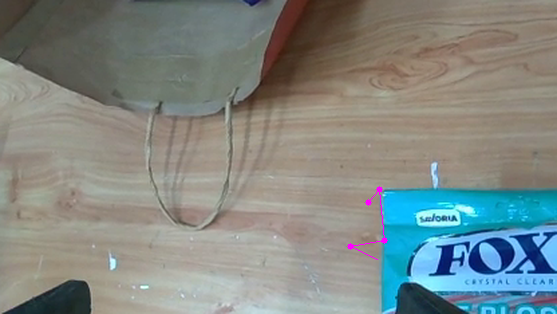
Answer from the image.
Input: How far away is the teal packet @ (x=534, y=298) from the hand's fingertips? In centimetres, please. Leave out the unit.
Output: 14.8
